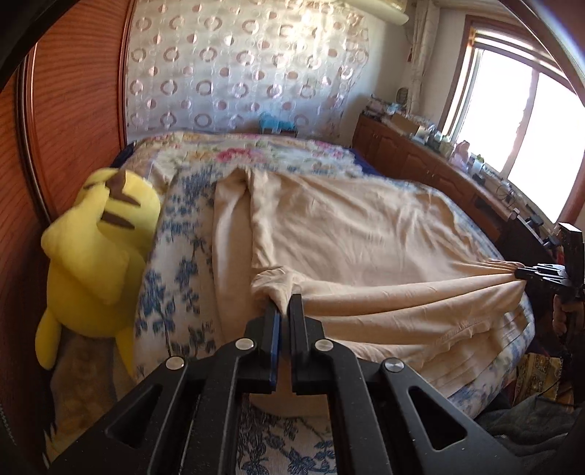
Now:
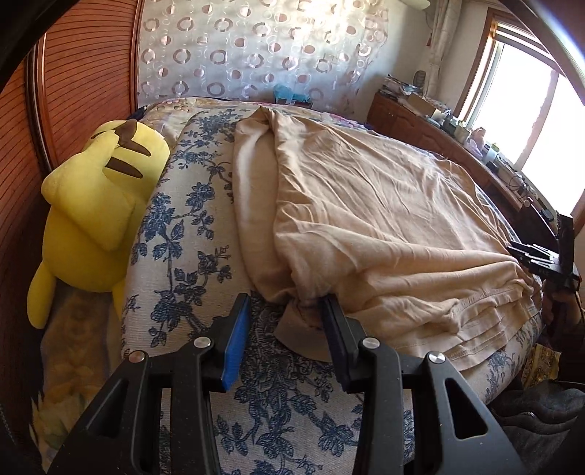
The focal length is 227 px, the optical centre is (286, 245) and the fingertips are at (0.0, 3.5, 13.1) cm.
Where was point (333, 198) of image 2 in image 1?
[301, 270]
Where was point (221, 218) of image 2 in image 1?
[204, 296]
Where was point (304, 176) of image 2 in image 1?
[275, 248]
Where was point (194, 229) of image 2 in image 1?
[183, 306]
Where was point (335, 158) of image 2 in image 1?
[307, 219]
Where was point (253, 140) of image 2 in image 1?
[231, 207]
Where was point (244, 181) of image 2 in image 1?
[222, 257]
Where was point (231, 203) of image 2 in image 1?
[212, 280]
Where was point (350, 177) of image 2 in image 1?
[319, 241]
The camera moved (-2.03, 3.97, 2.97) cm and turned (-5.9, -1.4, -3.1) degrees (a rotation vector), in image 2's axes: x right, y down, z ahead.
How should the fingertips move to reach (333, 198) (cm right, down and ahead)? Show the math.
In image 1: (301, 270)
Lens distortion: small
Corrected for the turn = (301, 270) rotated by (5.9, 1.4, 3.1) degrees = (306, 247)
Shift in y = 247 - 198 = 49 px
Pixels from centre = 247 - 245 = 2 px
Depth = (focal length × move down - pixels from centre × move ahead) / shift = (227 × 3.97 - 2 × 2.97) / 49 = (901.19 - 5.94) / 49 = 895.25 / 49 = 18.3 cm
Right of the camera ≈ 3.9 cm
Down from the camera ≈ -3.9 cm
From the fingertips = (right, down, depth) - fingertips = (3.9, -3.9, 18.3) - (0.0, 3.5, 13.1) = (3.9, -7.4, 5.2) cm
Would closing now pinch that exact spot? no
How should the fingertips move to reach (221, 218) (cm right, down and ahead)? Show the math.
In image 1: (204, 296)
Lens distortion: too large to triangulate
Depth by eye ≈ 16.1 cm
Right of the camera ≈ -4.8 cm
Down from the camera ≈ -2.0 cm
From the fingertips = (right, down, depth) - fingertips = (-4.8, -2.0, 16.1) - (0.0, 3.5, 13.1) = (-4.8, -5.5, 3.0) cm
Would closing now pinch that exact spot? no
